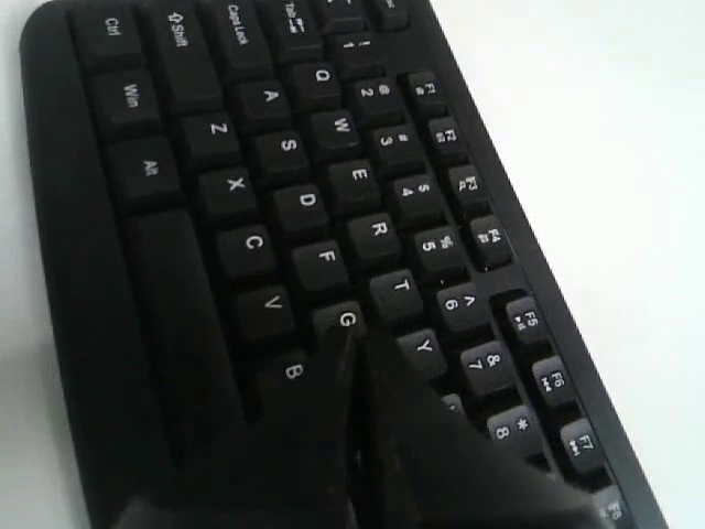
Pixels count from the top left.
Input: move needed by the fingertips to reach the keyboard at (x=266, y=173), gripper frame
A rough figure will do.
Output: Left by 27 mm, up by 36 mm, forward by 60 mm
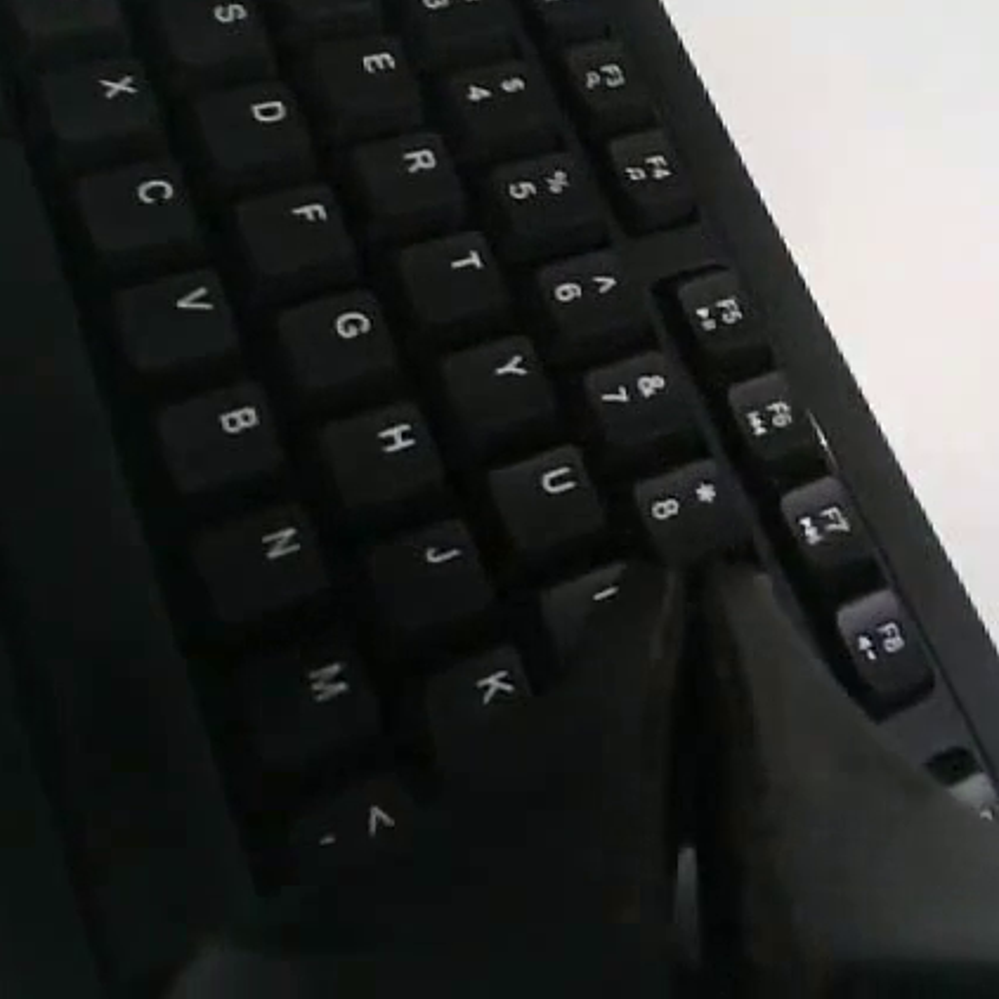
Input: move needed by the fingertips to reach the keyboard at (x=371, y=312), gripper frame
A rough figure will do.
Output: Left by 46 mm, up by 23 mm, forward by 65 mm
